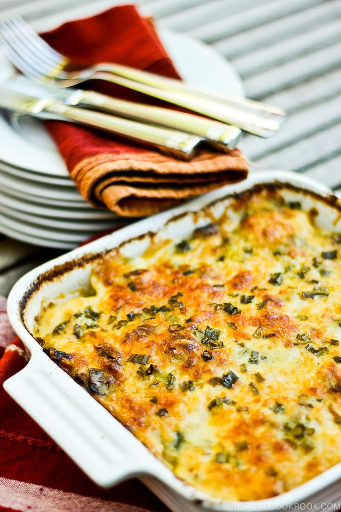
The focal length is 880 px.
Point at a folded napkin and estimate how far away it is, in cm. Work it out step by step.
Location: (115, 155)
Opposite edges: (88, 18), (161, 209)
Span in the image = √((161 − 88)² + (209 − 18)²) = 204 px
Real span ≈ 13.1 cm
Depth = focal length × real span / span in the image = 880 × 13.1 / 204 = 56.5 cm
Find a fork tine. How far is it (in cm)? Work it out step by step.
Location: (36, 40)
Opposite edges: (10, 17), (59, 62)
Span in the image = √((59 − 10)² + (62 − 17)²) = 67 px
Real span ≈ 5.0 cm
Depth = focal length × real span / span in the image = 880 × 5.0 / 67 = 65.7 cm
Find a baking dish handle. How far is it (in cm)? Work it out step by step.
Location: (79, 424)
Opposite edges: (18, 371), (141, 474)
Span in the image = √((141 − 18)² + (474 − 371)²) = 160 px
Real span ≈ 8.0 cm
Depth = focal length × real span / span in the image = 880 × 8.0 / 160 = 44.0 cm
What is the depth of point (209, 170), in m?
0.558
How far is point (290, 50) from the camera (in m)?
0.755
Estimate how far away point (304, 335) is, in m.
0.494
